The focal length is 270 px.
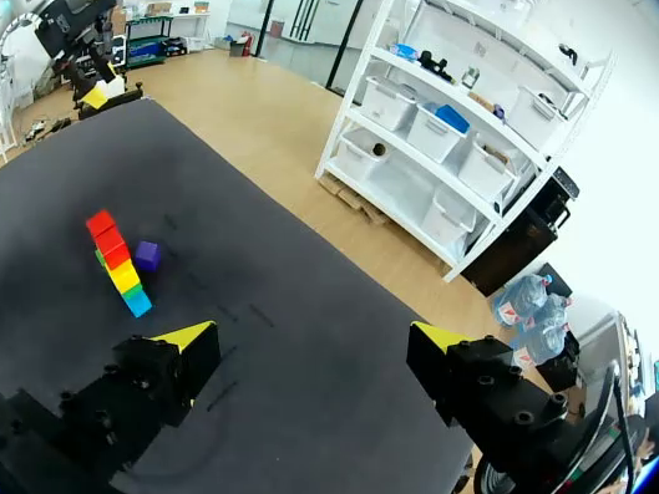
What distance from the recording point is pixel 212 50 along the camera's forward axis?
8.859 feet

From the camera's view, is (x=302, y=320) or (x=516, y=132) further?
(x=516, y=132)

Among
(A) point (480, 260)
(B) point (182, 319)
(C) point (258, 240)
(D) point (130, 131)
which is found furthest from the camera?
(A) point (480, 260)

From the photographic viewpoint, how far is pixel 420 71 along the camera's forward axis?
1024mm

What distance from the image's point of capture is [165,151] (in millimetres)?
473

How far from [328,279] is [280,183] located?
1273mm

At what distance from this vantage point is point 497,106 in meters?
0.987

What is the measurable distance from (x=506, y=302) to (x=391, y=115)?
1329 millimetres

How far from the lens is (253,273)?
1.252 ft

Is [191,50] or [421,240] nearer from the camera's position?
[421,240]

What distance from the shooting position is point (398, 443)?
0.283 metres

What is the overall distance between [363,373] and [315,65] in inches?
134.39

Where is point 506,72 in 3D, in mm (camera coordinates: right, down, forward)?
(1057, -1006, 1029)

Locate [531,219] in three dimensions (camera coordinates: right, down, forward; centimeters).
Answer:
(111.6, -13.4, 113.8)

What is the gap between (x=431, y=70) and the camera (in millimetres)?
1109

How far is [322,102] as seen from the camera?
2569 millimetres

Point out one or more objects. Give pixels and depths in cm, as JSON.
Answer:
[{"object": "purple cube", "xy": [147, 256], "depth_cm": 30.2}]

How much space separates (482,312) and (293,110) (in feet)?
7.622
